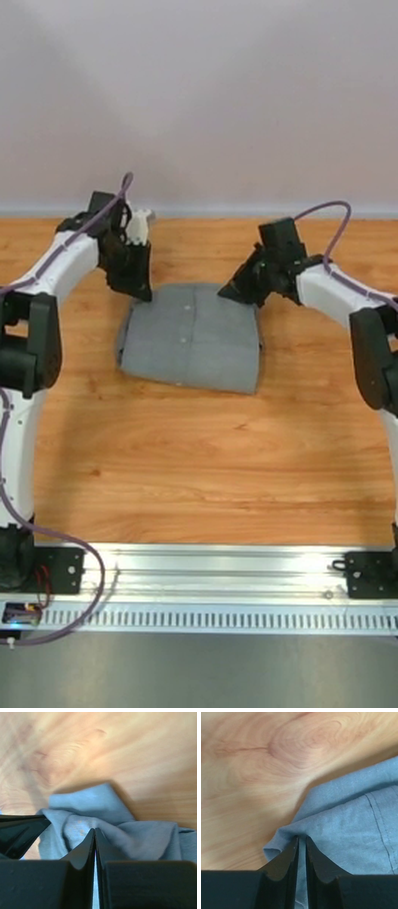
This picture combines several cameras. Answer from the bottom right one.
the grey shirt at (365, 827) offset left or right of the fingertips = right: 5.5 cm
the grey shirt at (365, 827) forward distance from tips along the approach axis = 0.6 cm
